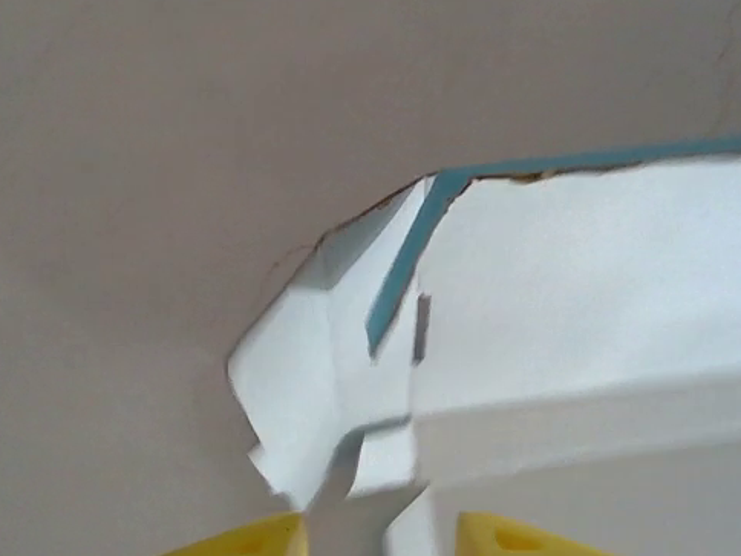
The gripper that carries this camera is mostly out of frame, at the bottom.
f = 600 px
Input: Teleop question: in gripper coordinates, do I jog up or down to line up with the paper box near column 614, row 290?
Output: down
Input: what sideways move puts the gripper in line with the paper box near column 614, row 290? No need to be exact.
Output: 9 cm right
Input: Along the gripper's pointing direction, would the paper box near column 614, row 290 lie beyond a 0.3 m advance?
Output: no
